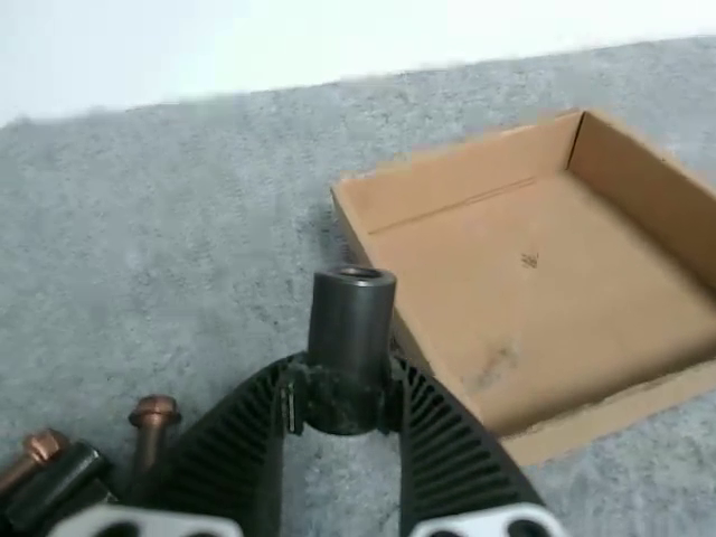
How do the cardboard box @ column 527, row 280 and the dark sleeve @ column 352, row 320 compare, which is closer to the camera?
Pretty sure it's the dark sleeve.
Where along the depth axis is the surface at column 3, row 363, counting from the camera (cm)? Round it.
I'd say 24 cm.
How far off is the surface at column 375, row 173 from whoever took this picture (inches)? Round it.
It's about 10 in away.
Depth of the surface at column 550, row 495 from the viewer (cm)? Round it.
I'd estimate 18 cm.
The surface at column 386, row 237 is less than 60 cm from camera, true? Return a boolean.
True
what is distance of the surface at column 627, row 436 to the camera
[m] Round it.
0.19 m or so.
